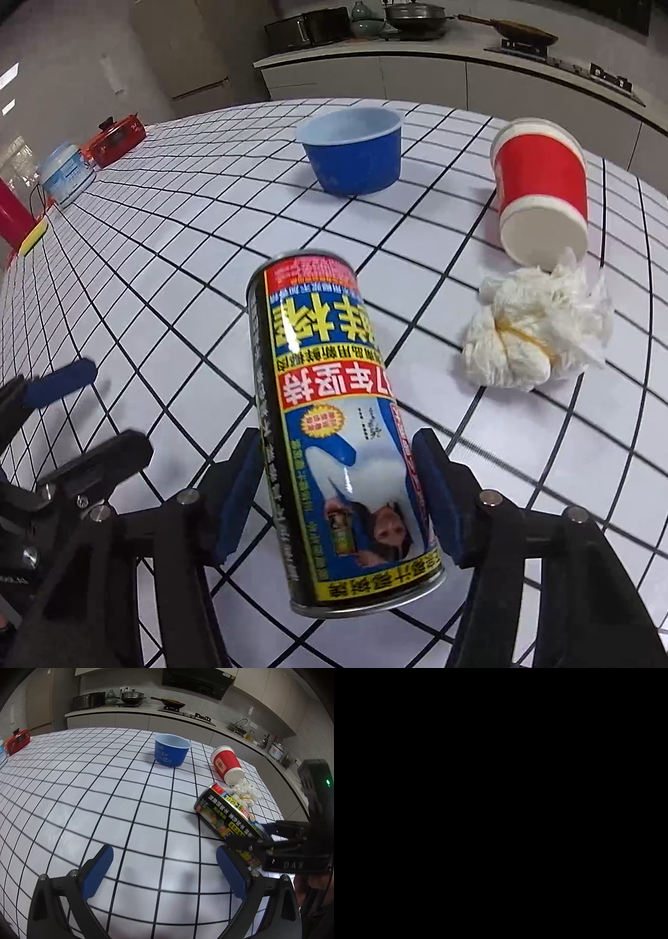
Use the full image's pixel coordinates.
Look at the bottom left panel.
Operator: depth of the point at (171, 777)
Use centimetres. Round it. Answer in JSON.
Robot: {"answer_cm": 24}
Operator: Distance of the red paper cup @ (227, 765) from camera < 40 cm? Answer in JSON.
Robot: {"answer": true}
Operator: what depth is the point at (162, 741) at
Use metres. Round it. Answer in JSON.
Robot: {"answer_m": 0.27}
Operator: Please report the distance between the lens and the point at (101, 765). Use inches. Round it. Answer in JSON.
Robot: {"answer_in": 9}
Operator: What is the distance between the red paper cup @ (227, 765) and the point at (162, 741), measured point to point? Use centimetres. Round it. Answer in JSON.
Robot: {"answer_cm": 16}
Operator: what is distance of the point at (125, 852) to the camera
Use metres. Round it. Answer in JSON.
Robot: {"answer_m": 0.14}
